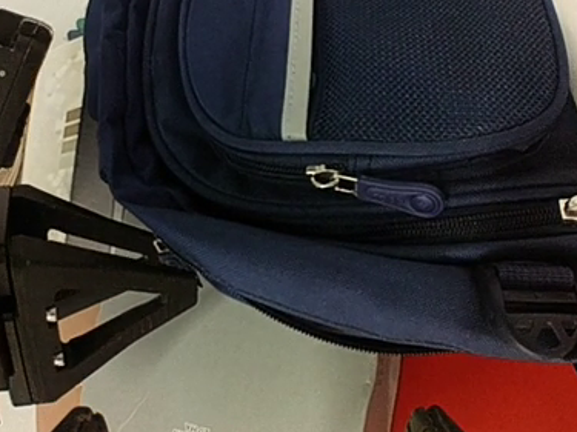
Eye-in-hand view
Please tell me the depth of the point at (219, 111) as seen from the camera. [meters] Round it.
The z-distance from the camera to the point at (219, 111) is 0.20 m.

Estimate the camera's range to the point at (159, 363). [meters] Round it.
The camera is separated from the point at (159, 363) by 0.25 m.

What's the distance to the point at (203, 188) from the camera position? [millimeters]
The point at (203, 188) has a depth from the camera of 208 mm.

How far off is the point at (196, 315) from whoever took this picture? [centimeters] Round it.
In this image, the depth of the point at (196, 315) is roughly 25 cm.

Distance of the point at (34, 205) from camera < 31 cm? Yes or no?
yes

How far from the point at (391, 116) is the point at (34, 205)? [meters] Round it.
The 3D distance between the point at (34, 205) and the point at (391, 116) comes to 0.15 m.

